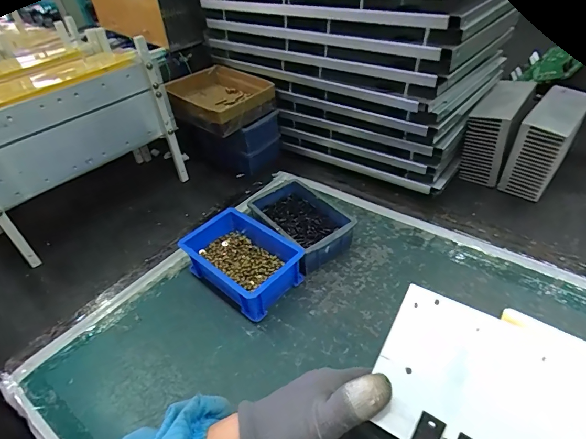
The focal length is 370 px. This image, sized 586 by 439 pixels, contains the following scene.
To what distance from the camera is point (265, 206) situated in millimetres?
570

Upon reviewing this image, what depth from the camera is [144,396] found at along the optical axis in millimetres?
394

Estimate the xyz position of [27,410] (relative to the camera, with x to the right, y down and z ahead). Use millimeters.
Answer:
(-280, 201, 393)

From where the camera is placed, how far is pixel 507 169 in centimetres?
59.0

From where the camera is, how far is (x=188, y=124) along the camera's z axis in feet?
2.222

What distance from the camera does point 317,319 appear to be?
45.1 cm

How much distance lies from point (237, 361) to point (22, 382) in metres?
0.243

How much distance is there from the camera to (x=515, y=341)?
24.7 centimetres

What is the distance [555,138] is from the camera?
0.526 meters

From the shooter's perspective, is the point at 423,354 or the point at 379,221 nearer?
the point at 423,354

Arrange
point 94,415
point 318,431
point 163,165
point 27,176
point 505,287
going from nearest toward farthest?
1. point 318,431
2. point 94,415
3. point 505,287
4. point 27,176
5. point 163,165

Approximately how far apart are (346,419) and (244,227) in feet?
1.122

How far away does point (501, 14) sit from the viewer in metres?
0.532

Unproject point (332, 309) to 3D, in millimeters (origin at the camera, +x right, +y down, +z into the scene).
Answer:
(48, 111, 459)

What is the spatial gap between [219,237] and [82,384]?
235 millimetres

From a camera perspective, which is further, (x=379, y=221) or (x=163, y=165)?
(x=163, y=165)

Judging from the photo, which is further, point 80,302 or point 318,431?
point 80,302

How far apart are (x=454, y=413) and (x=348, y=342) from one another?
0.614 ft

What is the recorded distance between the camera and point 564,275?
1.543 feet

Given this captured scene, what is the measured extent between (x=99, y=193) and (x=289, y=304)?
0.415m

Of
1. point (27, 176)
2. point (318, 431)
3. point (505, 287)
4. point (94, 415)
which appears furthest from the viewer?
point (27, 176)

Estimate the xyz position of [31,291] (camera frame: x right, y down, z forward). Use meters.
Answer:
(-0.364, 0.100, 0.518)

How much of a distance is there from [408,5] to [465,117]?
18.8 centimetres
